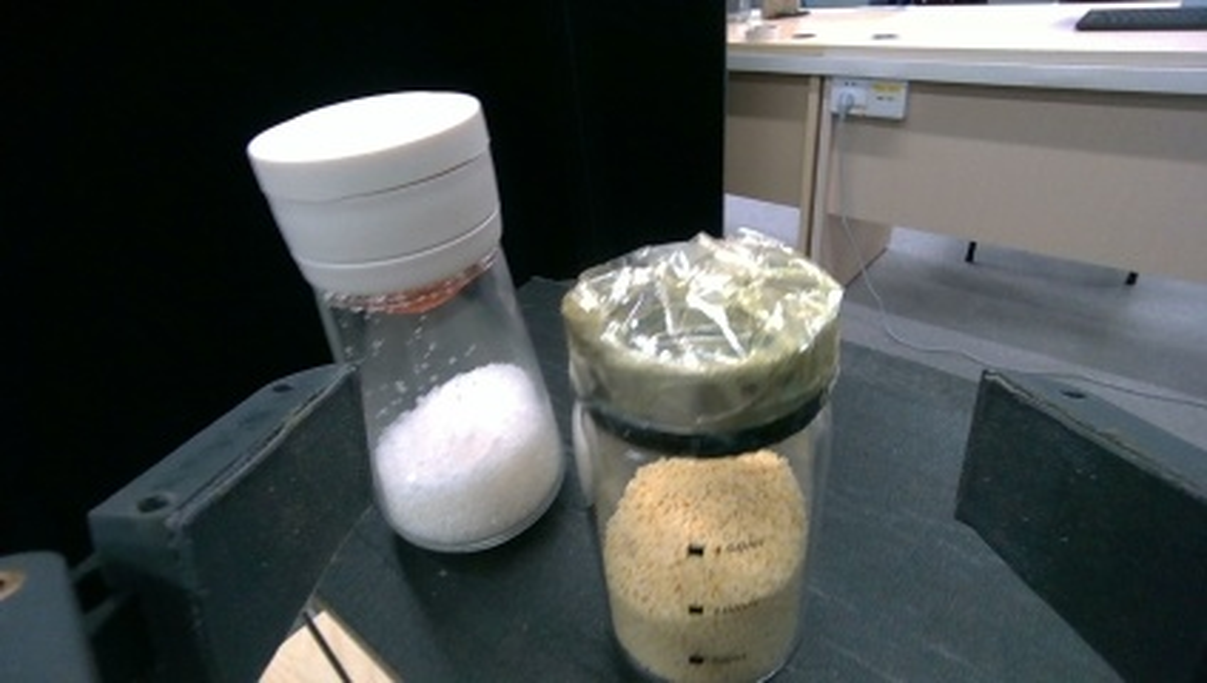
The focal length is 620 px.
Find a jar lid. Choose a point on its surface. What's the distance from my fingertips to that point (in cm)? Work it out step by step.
Where the fingertips would meet: at (651, 378), depth ≈ 11.2 cm
Jar lid: at (701, 320), depth ≈ 11.3 cm
Ahead = object depth - fingertip depth = 11.3 - 11.2 = 0.1 cm
Right of the fingertips ≈ 0.9 cm
Down from the fingertips ≈ -1.1 cm
Distance = √(ahead² + right² + down²) = √(0.1² + 0.9² + (-1.1)²) = 1.4 cm
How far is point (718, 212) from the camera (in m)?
1.431
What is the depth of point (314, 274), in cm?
15.6
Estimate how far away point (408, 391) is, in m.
0.171
